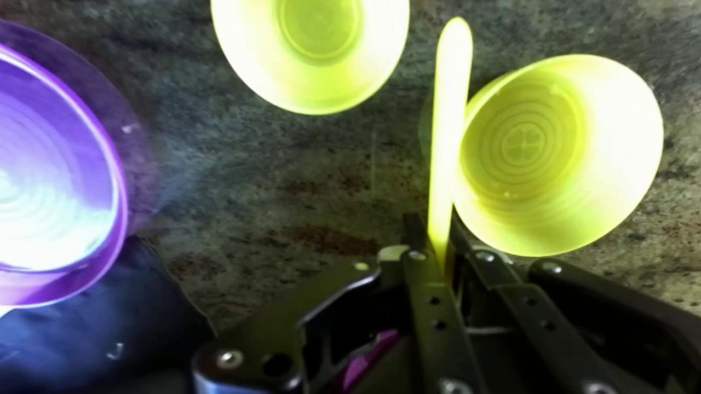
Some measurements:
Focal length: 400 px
[request] Check if pixel <633, 194> is closer to camera than the knife at <449, 110>. Reply YES or NO.
[reply] NO
[request] Which is at less depth: pixel <455, 133> or pixel <386, 149>?
[reply] pixel <455, 133>
[request] Depth check: which is nearer the camera, pixel <195, 304> or pixel <494, 336>?
[reply] pixel <494, 336>
[request] Tell me the distance from the viewpoint to pixel <113, 53>. In m, please. Digits only.
[reply] 0.238
[request] Are the camera and pixel <246, 192> separated by more than 0.49 m? Reply YES or NO.
[reply] NO
